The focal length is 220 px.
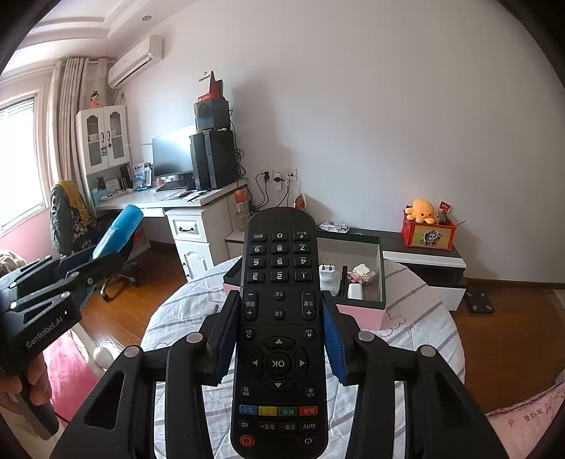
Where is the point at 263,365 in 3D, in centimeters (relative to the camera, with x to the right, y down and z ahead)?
(-0.6, 5.6, 8.7)

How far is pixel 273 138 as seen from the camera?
132.0 centimetres

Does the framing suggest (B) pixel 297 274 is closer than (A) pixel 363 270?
Yes

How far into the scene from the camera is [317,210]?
1.436 m

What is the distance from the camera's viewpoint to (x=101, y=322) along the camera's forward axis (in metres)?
1.196

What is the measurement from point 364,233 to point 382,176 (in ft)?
1.235

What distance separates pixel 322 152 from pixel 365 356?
1.358 metres

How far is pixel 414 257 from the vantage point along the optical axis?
1.008m

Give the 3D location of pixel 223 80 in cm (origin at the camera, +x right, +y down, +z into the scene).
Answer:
(-39.9, -117.9, 122.9)

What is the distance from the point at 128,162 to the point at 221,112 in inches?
56.84

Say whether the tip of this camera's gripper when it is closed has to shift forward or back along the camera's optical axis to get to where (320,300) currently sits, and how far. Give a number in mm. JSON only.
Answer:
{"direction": "back", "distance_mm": 24}

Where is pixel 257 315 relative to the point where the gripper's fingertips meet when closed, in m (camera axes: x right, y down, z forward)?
(-0.011, -0.001, -0.028)

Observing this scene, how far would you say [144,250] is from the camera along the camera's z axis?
2.172m

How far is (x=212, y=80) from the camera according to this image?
1030 mm

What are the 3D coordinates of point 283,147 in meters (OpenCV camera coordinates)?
(0.032, -0.616, 1.325)

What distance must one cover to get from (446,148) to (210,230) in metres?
1.524

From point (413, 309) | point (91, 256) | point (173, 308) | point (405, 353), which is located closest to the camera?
point (405, 353)

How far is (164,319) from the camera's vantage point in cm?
34.7

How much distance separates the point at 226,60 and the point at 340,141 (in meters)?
1.043

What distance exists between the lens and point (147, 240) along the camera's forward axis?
7.305 feet

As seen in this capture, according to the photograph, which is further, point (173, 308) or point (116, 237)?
point (173, 308)

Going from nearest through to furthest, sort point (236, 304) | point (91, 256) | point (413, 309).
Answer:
point (236, 304) → point (91, 256) → point (413, 309)

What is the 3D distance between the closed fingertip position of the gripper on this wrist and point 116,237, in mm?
144

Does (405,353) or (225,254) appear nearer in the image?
(405,353)

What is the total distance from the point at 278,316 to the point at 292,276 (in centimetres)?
2.3

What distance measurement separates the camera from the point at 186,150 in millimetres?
1398

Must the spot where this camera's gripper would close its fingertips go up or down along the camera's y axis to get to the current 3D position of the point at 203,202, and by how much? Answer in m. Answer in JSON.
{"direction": "up", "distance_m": 0.246}
